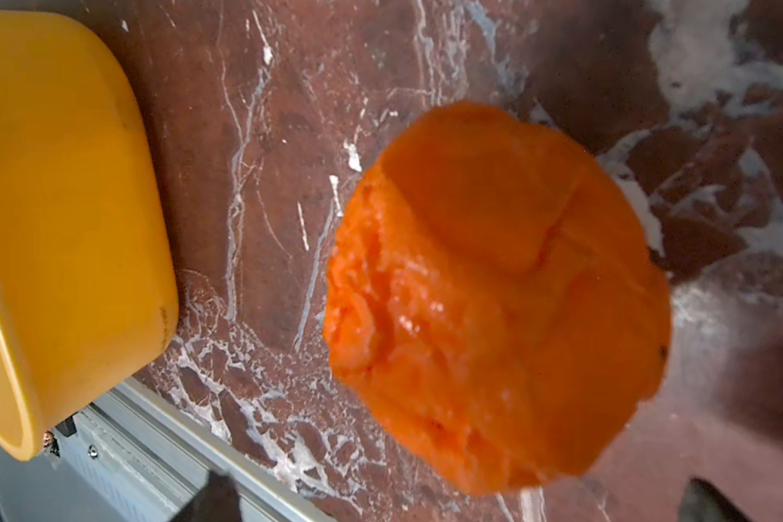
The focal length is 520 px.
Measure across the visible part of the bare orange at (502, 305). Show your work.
Physical span ≈ 5.4 cm
Endpoints: (360, 179), (630, 419)
Span in the image = √((630 - 360)² + (419 - 179)²) = 361 px
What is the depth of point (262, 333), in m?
0.202
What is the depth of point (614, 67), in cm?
10.3
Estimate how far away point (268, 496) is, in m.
0.239
